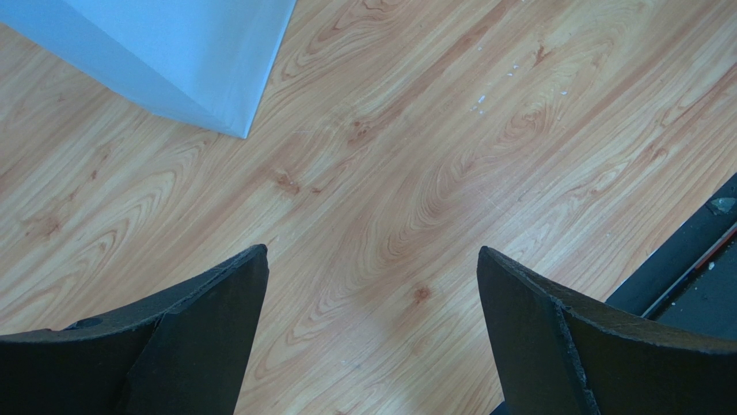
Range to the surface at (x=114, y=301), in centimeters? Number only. 37.1
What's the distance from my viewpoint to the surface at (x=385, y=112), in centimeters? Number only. 37.6
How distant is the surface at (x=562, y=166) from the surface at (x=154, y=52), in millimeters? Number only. 345
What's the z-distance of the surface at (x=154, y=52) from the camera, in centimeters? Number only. 23.9
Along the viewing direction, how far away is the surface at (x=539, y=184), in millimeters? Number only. 352
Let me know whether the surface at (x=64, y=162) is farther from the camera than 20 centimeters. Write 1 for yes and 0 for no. 1
